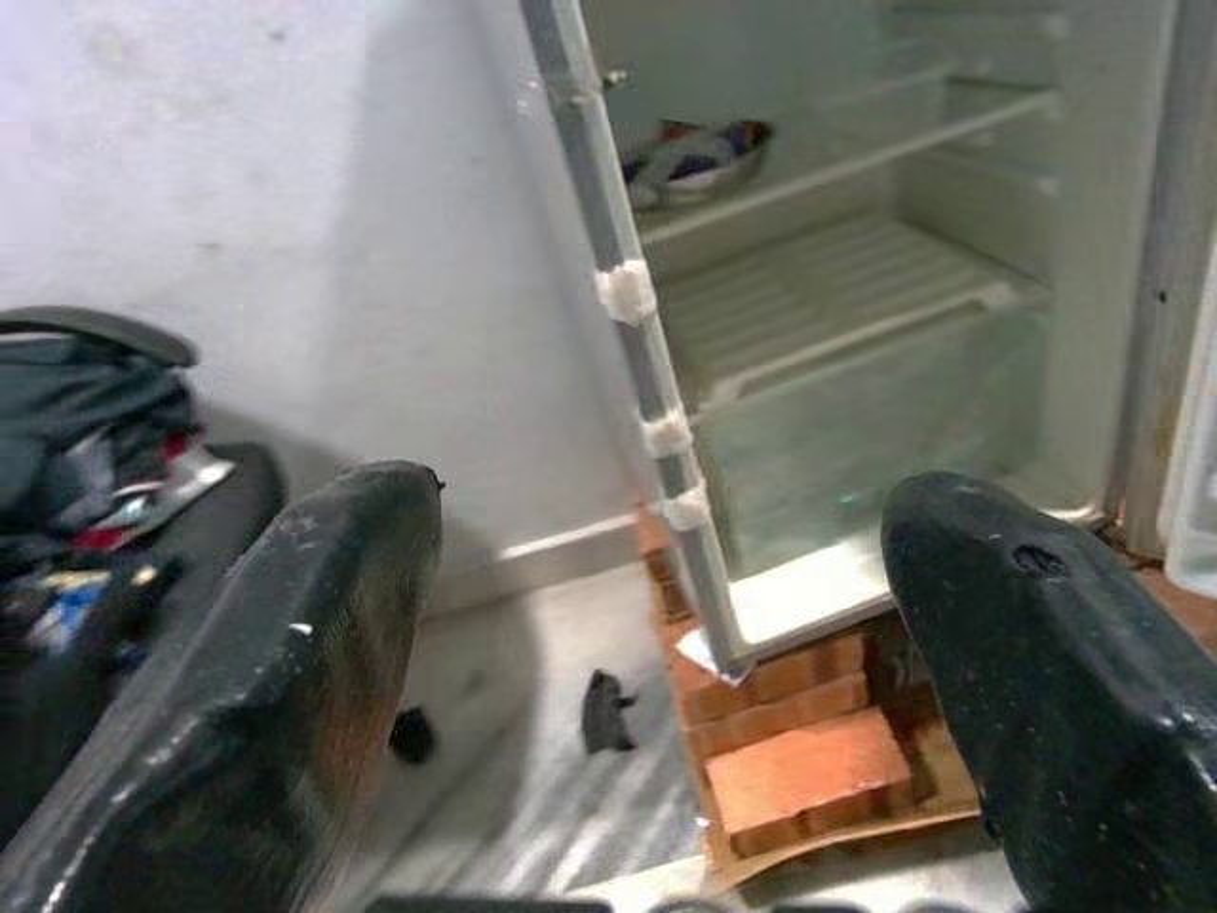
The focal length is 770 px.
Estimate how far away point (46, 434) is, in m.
0.74
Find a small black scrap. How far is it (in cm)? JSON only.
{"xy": [605, 708], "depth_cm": 103.1}
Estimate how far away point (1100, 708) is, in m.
0.06
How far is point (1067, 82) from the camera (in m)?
0.61
